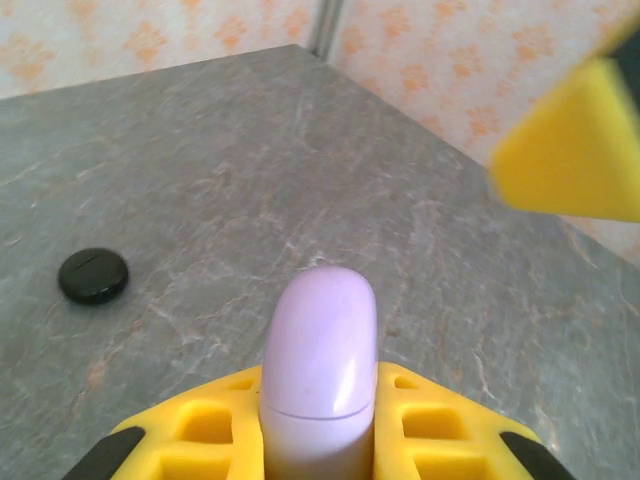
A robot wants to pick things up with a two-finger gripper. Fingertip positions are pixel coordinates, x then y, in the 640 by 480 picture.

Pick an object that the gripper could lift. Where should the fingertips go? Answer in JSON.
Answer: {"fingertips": [[44, 294], [142, 269]]}

